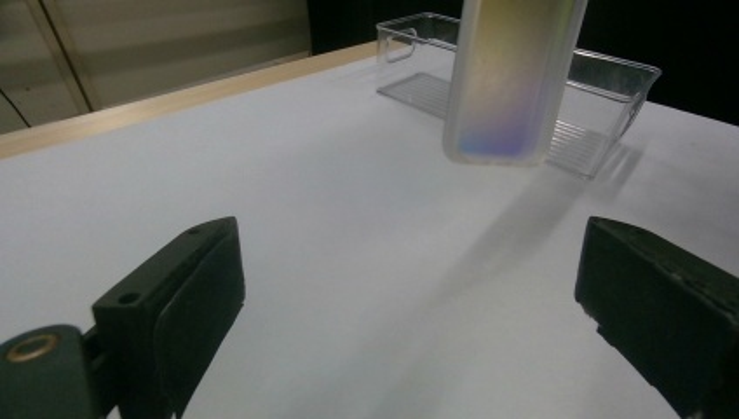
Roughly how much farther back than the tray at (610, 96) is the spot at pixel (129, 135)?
2in
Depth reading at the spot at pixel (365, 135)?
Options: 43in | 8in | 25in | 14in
14in
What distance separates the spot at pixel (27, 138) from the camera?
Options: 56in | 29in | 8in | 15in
15in
